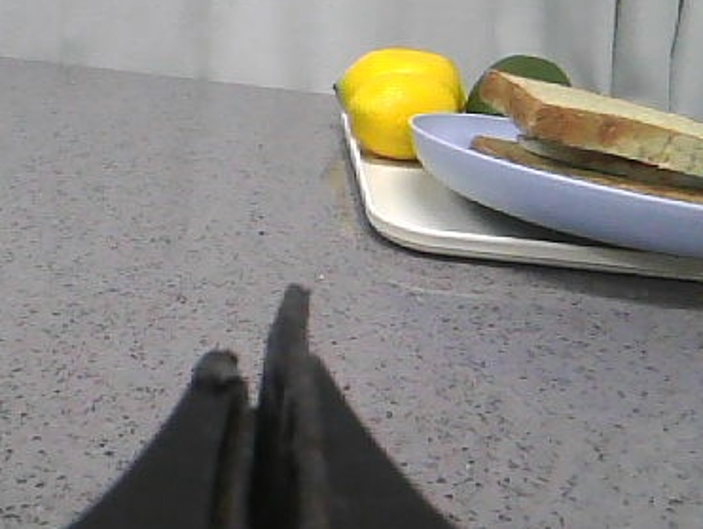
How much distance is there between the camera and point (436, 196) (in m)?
0.549

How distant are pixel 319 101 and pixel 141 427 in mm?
501

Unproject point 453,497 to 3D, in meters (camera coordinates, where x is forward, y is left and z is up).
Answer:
(0.283, -0.030, -0.068)

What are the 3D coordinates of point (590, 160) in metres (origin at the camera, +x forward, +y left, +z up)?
(0.502, -0.125, 0.055)

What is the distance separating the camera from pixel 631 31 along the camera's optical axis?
2.575 ft

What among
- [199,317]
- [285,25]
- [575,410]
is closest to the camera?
[575,410]

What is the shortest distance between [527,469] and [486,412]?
0.107 feet

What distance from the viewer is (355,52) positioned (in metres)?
0.778

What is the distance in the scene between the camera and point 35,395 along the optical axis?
11.76 inches

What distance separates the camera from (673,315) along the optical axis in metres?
0.440

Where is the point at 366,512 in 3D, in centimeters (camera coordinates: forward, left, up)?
(8.2, -0.1, -2.1)

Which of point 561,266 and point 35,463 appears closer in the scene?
point 35,463

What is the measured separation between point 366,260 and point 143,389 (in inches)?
6.38

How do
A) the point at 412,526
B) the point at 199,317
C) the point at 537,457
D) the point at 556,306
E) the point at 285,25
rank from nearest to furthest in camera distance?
the point at 412,526 < the point at 537,457 < the point at 199,317 < the point at 556,306 < the point at 285,25

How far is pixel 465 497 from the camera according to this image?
0.933ft

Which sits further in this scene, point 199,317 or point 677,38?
point 677,38

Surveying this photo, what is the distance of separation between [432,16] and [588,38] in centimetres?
13.0

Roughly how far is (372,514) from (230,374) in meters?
0.037

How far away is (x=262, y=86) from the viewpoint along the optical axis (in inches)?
30.73

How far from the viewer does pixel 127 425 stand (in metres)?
0.292

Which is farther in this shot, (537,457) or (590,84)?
(590,84)

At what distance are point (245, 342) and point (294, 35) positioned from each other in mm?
468

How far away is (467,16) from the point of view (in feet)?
2.547
